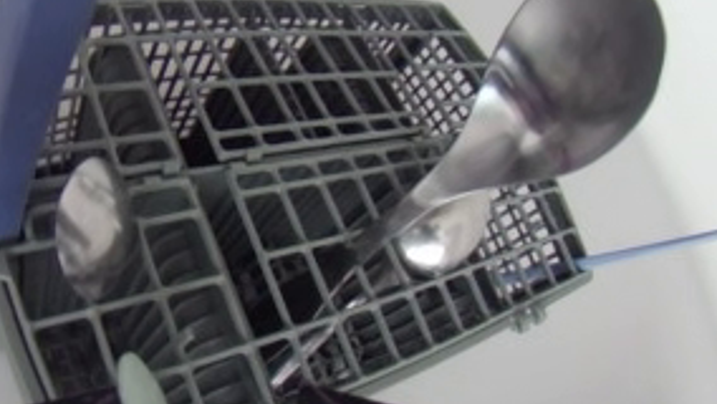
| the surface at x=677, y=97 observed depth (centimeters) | 61.0 |
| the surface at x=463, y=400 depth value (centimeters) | 32.1 |
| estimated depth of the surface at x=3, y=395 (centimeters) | 19.4 |
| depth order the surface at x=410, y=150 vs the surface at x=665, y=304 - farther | surface at x=665, y=304 |
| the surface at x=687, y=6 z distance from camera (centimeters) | 58.0 |
